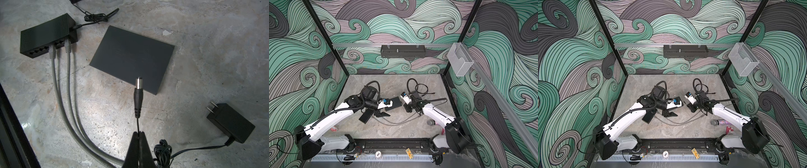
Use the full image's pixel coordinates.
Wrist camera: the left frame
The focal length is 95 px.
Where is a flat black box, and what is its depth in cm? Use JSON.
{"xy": [131, 58], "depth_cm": 20.2}
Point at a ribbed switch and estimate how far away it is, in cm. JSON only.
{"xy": [46, 34], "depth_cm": 24.4}
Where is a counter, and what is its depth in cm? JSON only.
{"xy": [211, 43], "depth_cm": 21.0}
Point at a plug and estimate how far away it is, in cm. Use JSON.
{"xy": [138, 85], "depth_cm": 8.4}
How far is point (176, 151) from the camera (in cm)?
17.6
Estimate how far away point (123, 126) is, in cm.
19.7
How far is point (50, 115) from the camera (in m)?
0.224
